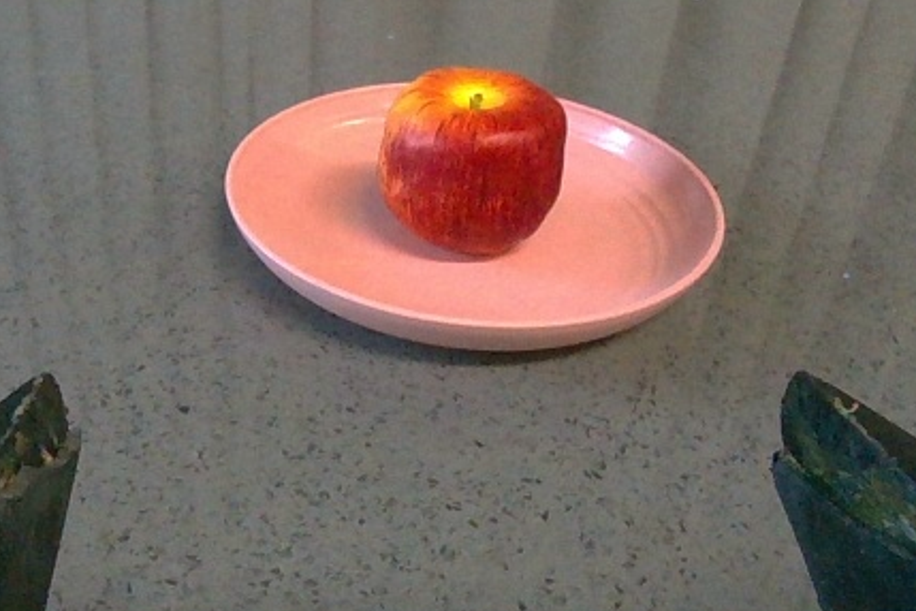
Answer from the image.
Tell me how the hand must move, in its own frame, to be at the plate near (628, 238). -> 11.3 cm to the right, 11.6 cm down, 21.7 cm forward
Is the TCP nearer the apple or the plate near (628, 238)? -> The apple
